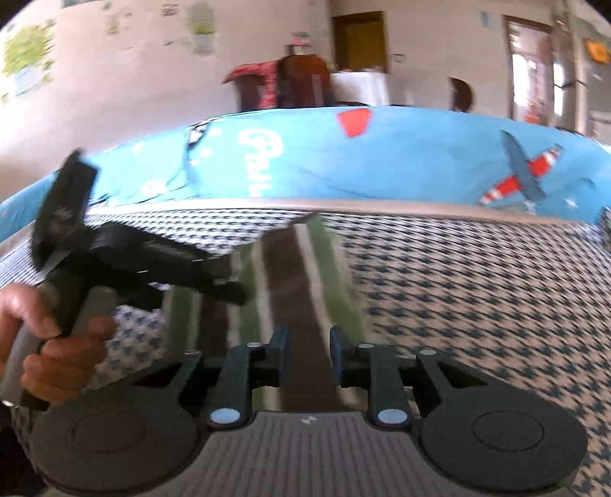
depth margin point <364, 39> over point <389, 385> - 303 centimetres
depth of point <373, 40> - 306 centimetres
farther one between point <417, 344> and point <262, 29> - point <262, 29>
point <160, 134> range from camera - 58 centimetres
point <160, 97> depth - 136 centimetres
